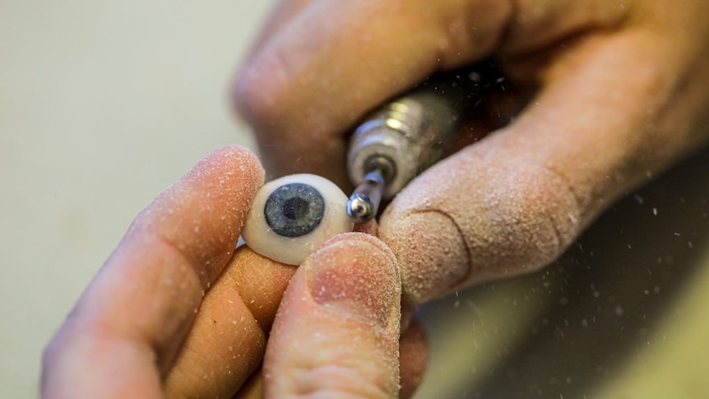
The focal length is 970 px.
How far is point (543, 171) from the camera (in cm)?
19.8
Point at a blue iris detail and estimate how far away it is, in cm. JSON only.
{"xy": [294, 210], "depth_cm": 18.6}
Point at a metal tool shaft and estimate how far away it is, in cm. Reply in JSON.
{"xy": [410, 136], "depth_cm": 21.4}
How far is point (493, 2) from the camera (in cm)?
22.6
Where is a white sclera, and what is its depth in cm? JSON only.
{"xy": [303, 243], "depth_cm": 18.4}
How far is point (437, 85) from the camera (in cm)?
23.1
